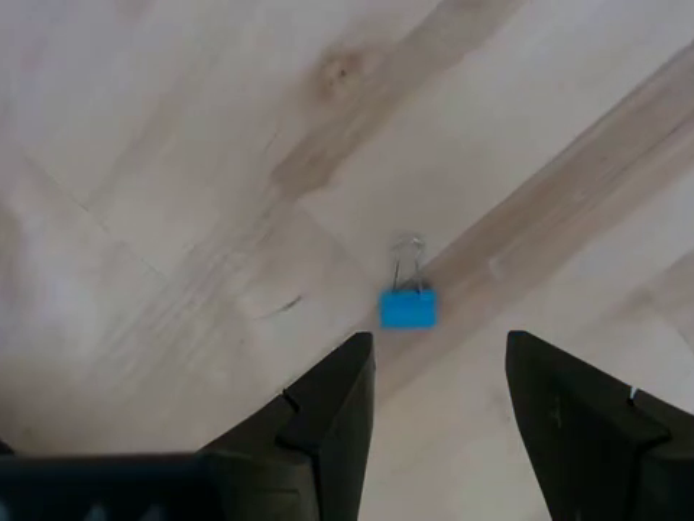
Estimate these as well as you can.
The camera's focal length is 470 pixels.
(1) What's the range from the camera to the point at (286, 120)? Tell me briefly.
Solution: Roughly 12.6 cm from the viewpoint.
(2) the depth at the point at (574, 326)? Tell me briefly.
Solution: Close to 13.8 cm.
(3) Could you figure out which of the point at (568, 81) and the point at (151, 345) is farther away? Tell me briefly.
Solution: Looks like the point at (151, 345).
